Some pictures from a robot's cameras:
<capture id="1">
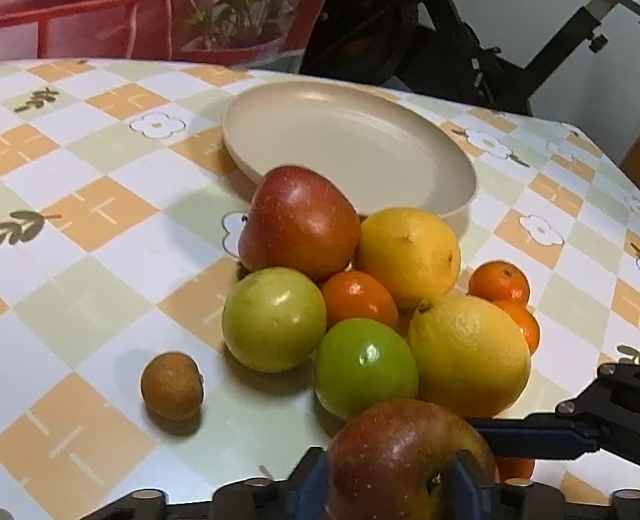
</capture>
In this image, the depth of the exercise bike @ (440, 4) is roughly one hundred twenty-one centimetres.
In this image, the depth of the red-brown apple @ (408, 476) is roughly fourteen centimetres.
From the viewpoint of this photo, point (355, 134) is forty-two centimetres away.
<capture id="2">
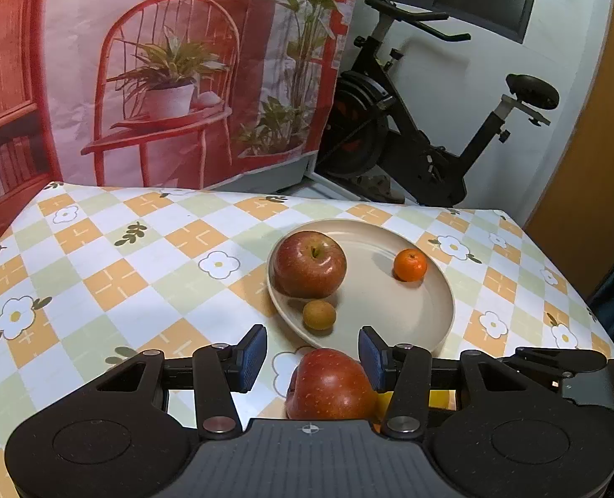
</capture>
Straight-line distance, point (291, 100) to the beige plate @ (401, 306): ninety-four centimetres.
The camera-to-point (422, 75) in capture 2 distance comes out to one hundred twenty-four centimetres.
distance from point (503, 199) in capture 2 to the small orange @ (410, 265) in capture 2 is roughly one hundred twenty-five centimetres
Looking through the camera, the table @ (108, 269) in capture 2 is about twenty-eight centimetres away.
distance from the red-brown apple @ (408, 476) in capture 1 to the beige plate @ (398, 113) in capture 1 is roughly thirty-six centimetres
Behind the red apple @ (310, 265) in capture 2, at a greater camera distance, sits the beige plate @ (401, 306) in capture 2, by five centimetres.
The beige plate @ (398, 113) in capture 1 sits forty-four centimetres from the camera.
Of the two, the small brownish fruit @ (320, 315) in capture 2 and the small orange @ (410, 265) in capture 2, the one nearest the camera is the small brownish fruit.
